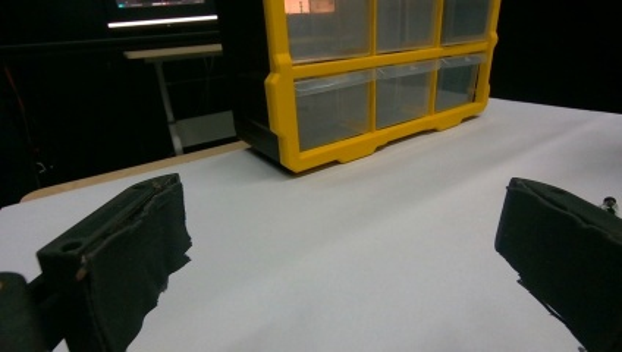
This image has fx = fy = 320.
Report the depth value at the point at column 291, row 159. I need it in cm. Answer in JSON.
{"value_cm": 35.2}
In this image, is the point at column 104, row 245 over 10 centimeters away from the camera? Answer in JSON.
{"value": false}
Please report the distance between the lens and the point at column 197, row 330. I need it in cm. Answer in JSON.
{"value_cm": 18.3}
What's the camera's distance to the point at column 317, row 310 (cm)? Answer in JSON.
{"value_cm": 19.2}
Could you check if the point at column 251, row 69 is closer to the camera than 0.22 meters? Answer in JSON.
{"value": false}
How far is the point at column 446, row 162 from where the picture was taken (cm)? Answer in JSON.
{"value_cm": 38.1}
